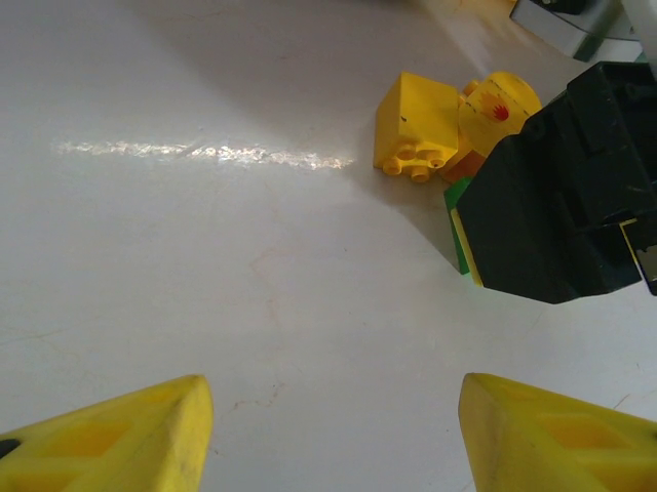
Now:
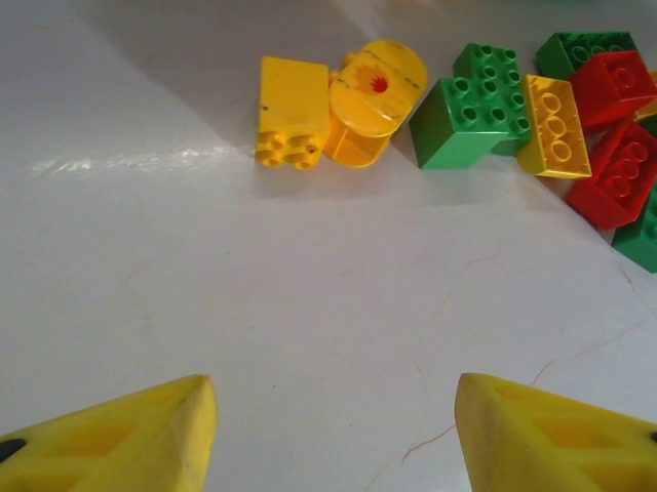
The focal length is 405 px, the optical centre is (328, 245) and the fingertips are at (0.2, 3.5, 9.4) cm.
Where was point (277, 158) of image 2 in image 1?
[399, 167]
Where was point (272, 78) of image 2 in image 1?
[410, 92]
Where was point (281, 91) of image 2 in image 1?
[417, 106]
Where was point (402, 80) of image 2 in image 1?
[521, 112]
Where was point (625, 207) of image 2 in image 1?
out of view
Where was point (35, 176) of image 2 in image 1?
[176, 153]
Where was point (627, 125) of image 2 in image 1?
out of view
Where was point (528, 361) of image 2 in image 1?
[607, 391]
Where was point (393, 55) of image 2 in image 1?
[512, 88]
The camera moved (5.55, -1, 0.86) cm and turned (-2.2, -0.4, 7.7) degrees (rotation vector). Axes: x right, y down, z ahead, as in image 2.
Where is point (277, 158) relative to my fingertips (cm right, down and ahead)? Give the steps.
In image 1: (399, 167)
Lens distortion: small
With the camera's turn undone = (399, 167) rotated by (2.2, 0.4, -7.7) degrees = (390, 142)
Shift in x = 390 - 277 = 113 px
Pixels from centre = 390 - 328 = 62 px
Depth = (focal length × move right - pixels from centre × move ahead) / shift = (405 × 5.55 - 62 × 0.86) / 113 = (2247.75 - 53.32) / 113 = 2194.43 / 113 = 19.4 cm
Right of the camera = (x - centre x) × depth / focal length = (277 - 328) × 19.4 / 405 = -2.4 cm
Down from the camera = (y - centre y) × depth / focal length = (158 - 245) × 19.4 / 405 = -4.2 cm
From the fingertips = (right, down, depth) - fingertips = (-2.4, -4.2, 19.4) - (0.2, 3.5, 9.4) = (-2.6, -7.7, 10.0) cm
Is that point where the fingertips would close? no
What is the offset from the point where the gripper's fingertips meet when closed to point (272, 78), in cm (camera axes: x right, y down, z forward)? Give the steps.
In image 1: (410, 92)
Lens distortion: small
With the camera's turn undone = (410, 92) rotated by (2.2, 0.4, -7.7) degrees = (392, 64)
Shift in x = 392 - 272 = 120 px
Pixels from centre = 392 - 328 = 64 px
Depth = (focal length × move right - pixels from centre × move ahead) / shift = (405 × 5.55 - 64 × 0.86) / 120 = (2247.75 - 55.04) / 120 = 2192.71 / 120 = 18.3 cm
Right of the camera = (x - centre x) × depth / focal length = (272 - 328) × 18.3 / 405 = -2.5 cm
Down from the camera = (y - centre y) × depth / focal length = (78 - 245) × 18.3 / 405 = -7.5 cm
From the fingertips = (right, down, depth) - fingertips = (-2.5, -7.5, 18.3) - (0.2, 3.5, 9.4) = (-2.7, -11.0, 8.9) cm
Is that point where the fingertips would close? no
